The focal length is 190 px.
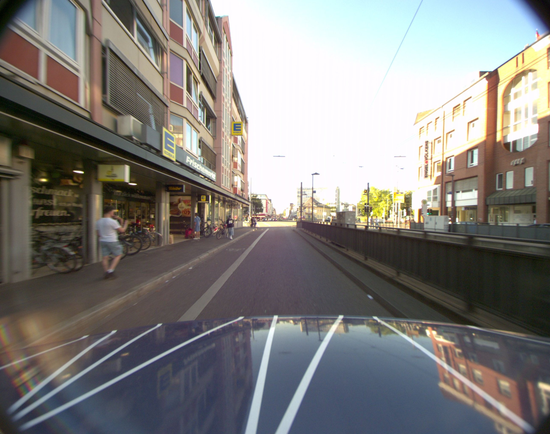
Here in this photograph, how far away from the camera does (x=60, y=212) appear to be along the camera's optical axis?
7429 millimetres

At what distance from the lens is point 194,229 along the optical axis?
38.8ft

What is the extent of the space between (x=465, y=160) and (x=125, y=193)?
33.6 meters

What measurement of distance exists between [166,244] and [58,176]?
4.49 meters

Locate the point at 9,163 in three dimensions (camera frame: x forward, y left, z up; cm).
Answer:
(381, 526, 110)

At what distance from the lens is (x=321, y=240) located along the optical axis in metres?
10.7

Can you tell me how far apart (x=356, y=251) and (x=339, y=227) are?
2.13 meters

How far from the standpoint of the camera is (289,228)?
26.7 m

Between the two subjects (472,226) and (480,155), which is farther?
(480,155)

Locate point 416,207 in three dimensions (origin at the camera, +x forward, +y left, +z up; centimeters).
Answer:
(3119, -2266, 179)

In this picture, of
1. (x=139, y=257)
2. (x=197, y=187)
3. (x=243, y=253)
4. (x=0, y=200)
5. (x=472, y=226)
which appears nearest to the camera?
(x=0, y=200)

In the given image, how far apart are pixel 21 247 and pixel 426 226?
22091mm

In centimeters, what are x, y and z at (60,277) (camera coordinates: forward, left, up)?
(449, 502, -136)

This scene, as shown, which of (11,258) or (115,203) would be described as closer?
(11,258)

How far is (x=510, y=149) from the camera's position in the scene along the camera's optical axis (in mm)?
19879

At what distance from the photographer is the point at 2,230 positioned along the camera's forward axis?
3.78m

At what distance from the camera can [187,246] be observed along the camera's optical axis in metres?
10.1

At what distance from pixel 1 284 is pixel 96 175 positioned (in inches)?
121

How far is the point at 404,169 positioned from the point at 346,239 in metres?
11.3

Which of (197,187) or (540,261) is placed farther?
(197,187)

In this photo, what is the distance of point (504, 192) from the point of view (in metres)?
19.8

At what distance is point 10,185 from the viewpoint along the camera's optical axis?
3846mm

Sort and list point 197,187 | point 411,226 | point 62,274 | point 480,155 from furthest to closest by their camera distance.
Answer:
point 480,155
point 411,226
point 197,187
point 62,274
